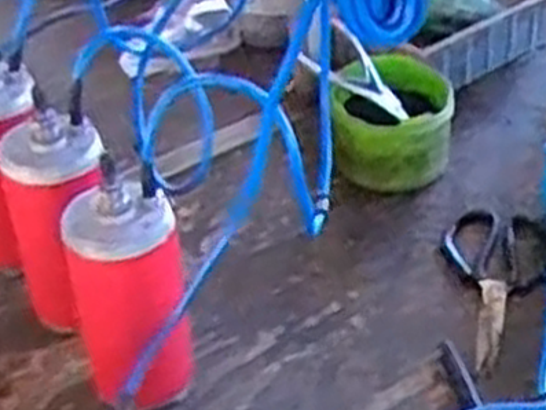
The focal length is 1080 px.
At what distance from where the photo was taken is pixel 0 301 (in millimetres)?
947

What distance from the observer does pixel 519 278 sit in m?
0.91

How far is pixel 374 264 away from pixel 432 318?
3.16 inches

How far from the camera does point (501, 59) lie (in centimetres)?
115.7

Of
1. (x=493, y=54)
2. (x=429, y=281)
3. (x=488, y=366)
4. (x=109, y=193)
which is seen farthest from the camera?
(x=493, y=54)

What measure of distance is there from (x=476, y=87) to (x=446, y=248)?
267 millimetres

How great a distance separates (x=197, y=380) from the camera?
0.85 meters

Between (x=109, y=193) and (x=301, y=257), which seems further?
(x=301, y=257)

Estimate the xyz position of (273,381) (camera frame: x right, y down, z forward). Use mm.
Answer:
(0, 140, 855)

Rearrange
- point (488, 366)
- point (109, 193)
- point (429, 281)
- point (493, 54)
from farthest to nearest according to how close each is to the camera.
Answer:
point (493, 54), point (429, 281), point (488, 366), point (109, 193)

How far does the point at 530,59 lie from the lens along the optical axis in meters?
1.17

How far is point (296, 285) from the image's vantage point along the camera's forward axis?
0.93m

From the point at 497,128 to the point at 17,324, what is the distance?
0.49 meters

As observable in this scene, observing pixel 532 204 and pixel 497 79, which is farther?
pixel 497 79

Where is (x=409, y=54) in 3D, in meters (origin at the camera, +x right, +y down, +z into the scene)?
(0.130, -0.145, 1.031)

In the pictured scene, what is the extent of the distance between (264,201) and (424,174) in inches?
5.96

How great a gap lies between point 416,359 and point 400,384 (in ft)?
0.09

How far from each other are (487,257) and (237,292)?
221mm

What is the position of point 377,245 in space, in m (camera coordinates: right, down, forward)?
(0.094, 0.036, 0.963)

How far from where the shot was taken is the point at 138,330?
809 millimetres

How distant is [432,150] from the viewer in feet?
3.27

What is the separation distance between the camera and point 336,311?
35.69 inches
